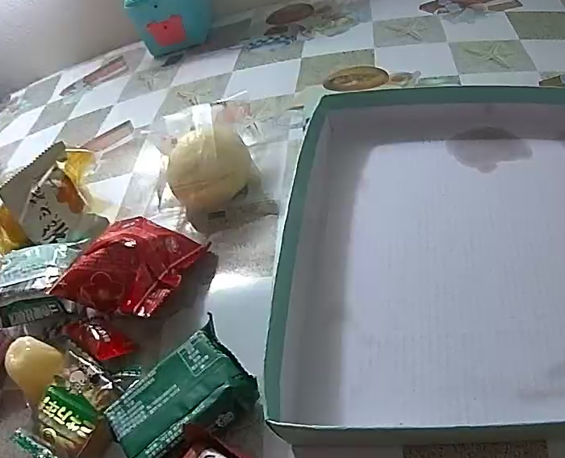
Query: Quick sanity check: the spot at (230, 241) more than 200 mm out from the camera? Return a boolean.
Result: True
Query: depth of the spot at (533, 160)
A rough figure will do.
Result: 291 mm.
Query: The spot at (177, 164) vs the spot at (48, 78): is the first one nearer the camera? Return a boolean.
Result: True
Query: Range to the spot at (493, 188)? A rough figure will do.
Result: 283 mm.
Query: Say the depth of the spot at (256, 301). A rough figure will do.
Result: 277 mm.
Query: From the camera, how far is the spot at (23, 432)? A rough figure will do.
Result: 265 mm.
